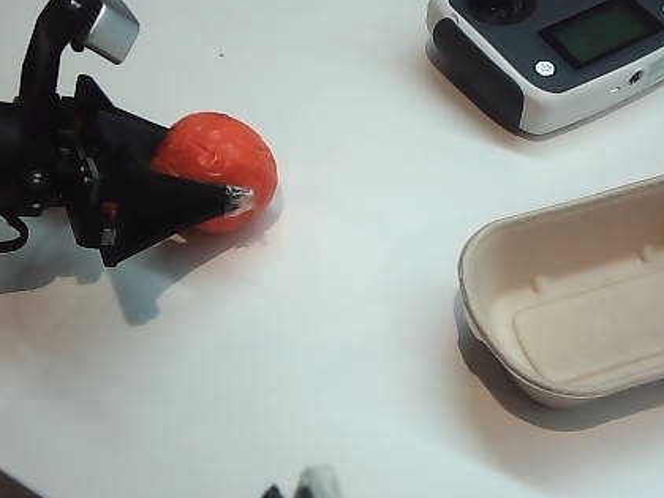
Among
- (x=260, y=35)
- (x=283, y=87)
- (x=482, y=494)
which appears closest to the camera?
(x=482, y=494)

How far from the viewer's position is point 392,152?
505mm

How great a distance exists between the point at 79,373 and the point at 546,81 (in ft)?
1.130

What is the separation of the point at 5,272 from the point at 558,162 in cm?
36.9

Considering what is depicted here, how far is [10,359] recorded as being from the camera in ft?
1.393

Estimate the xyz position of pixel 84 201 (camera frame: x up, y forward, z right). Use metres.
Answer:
(0.023, 0.357, -0.121)

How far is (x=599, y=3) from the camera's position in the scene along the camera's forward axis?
51.2cm

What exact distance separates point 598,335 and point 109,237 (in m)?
0.268

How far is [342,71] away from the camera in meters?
0.567

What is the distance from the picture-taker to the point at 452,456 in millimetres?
365

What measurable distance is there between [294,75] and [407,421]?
0.305m

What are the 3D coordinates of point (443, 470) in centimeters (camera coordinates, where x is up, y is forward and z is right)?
(-11.0, 36.1, 5.6)

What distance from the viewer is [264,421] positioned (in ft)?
1.267

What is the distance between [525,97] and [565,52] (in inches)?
1.88

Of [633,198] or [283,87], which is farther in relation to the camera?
[283,87]

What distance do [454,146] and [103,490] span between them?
12.14 inches

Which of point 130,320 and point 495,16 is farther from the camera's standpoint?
point 495,16

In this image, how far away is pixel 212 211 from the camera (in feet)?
1.349

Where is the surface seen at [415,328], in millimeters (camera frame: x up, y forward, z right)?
(-45, 414, 48)

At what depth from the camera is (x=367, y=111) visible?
0.534 meters

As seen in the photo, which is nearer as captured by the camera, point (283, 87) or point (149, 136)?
point (149, 136)

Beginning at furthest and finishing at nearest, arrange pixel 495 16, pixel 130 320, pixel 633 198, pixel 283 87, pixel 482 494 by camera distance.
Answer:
1. pixel 283 87
2. pixel 495 16
3. pixel 130 320
4. pixel 633 198
5. pixel 482 494

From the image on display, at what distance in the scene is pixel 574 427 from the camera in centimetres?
36.9
